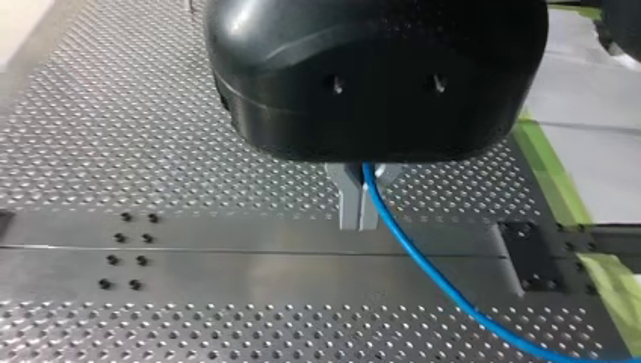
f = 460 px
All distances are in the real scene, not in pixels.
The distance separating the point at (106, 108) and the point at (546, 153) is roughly 64.8 cm.
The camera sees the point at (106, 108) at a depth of 66.9 cm.
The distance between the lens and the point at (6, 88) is 68.0 cm.
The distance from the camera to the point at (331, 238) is 54.1 cm.
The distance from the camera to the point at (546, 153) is 68.2 cm.
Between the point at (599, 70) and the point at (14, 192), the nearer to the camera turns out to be the point at (14, 192).
